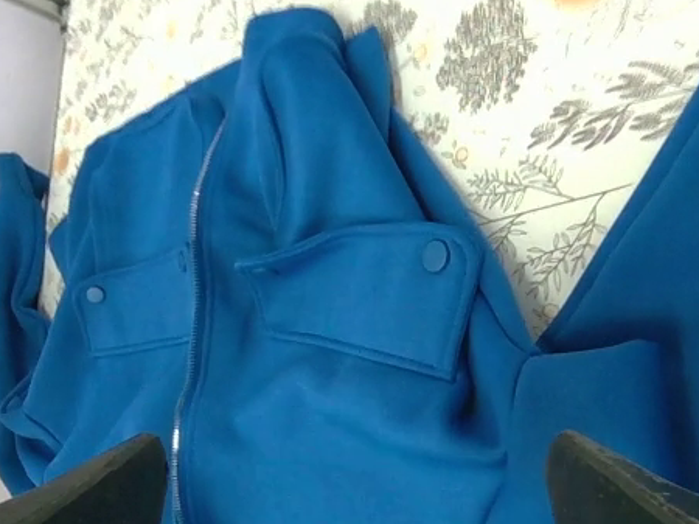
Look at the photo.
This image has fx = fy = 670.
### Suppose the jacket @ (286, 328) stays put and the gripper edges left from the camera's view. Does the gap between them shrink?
yes

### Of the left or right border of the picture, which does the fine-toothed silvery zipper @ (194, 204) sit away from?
right

